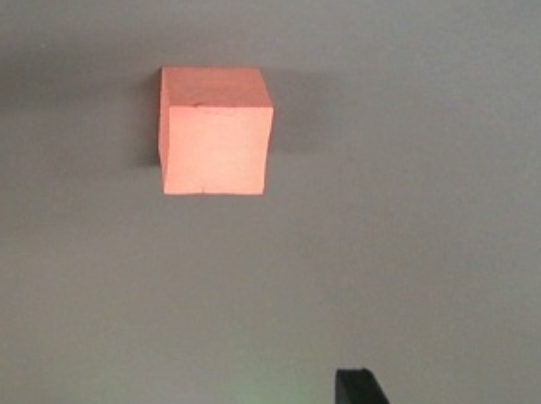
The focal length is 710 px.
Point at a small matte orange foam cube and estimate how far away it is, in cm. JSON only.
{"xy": [214, 110], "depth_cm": 40.2}
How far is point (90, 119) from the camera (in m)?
0.466
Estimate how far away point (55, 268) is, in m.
0.525
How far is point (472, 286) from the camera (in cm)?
55.6
